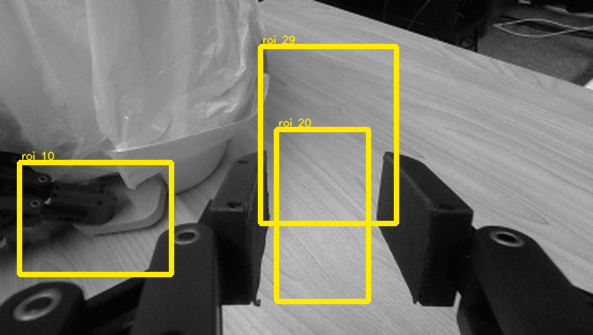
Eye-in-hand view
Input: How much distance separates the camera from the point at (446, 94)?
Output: 35.7 centimeters
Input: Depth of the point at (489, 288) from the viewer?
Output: 6.2 centimeters
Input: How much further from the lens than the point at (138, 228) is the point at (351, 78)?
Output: 13.2 centimeters
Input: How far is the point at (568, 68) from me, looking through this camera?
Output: 137.4 centimeters
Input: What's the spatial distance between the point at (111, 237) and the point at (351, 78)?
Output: 29.1 centimeters
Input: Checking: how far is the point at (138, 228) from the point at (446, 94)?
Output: 31.8 centimeters
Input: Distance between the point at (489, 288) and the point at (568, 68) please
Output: 172.9 centimeters
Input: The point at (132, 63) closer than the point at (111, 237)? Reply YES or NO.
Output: YES
